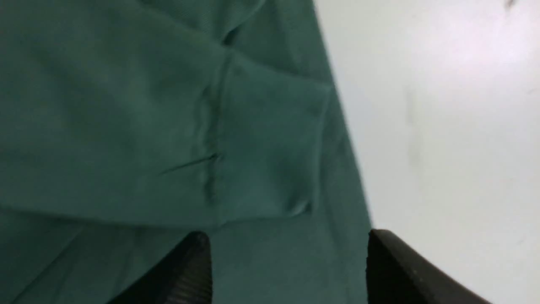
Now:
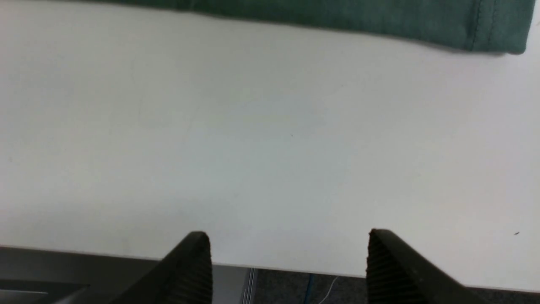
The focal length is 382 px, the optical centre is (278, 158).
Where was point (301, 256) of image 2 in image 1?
out of view
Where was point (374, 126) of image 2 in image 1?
out of view
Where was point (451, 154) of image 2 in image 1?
out of view
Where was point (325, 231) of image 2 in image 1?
out of view
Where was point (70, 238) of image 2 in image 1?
out of view
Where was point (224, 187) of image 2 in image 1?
out of view
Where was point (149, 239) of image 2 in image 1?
out of view
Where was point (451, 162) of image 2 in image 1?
out of view
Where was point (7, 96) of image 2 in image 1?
out of view
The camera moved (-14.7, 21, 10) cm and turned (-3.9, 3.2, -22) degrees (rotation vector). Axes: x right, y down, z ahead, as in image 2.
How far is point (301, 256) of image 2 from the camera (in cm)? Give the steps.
Same point in image 1: out of view, so can't triangulate
Depth ≈ 20.1 cm
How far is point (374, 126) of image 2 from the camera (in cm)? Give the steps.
Same point in image 1: out of view, so can't triangulate
Depth ≈ 18.4 cm
